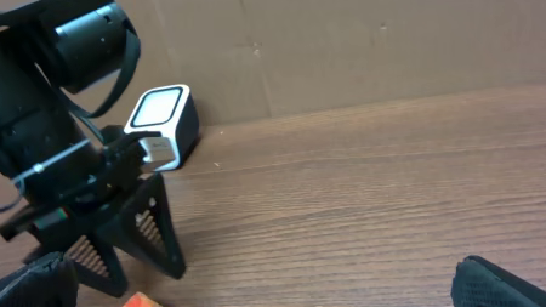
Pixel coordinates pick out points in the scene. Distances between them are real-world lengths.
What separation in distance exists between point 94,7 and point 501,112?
0.487 metres

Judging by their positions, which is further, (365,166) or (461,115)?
(461,115)

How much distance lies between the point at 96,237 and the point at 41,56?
0.411 ft

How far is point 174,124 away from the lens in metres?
0.557

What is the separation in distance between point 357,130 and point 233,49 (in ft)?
0.776

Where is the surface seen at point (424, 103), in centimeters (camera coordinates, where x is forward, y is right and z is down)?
(57.7, 22.2, -7.4)

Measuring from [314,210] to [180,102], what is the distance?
0.940ft

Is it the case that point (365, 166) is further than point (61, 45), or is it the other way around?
point (365, 166)

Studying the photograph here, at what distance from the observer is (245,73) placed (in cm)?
64.0

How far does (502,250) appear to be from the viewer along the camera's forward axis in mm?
318

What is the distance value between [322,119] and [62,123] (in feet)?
1.347

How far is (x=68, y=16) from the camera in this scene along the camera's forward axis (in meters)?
0.245

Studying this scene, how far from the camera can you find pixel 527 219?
34.0 cm

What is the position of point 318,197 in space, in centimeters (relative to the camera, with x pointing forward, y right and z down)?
(43.7, 5.0, 4.7)

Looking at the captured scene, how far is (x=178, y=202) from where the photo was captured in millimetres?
492

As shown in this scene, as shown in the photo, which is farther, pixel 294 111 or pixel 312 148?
pixel 294 111

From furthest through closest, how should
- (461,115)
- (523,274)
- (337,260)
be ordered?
1. (461,115)
2. (337,260)
3. (523,274)

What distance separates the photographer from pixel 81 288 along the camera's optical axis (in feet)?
1.290

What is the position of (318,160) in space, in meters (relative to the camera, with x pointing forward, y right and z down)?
(0.502, 0.058, 0.009)

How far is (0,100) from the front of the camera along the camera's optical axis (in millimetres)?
238

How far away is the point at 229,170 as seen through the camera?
532 mm

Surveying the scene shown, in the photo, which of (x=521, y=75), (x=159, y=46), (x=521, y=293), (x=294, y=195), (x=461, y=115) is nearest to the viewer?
(x=521, y=293)

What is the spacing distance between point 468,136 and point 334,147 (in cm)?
16.3
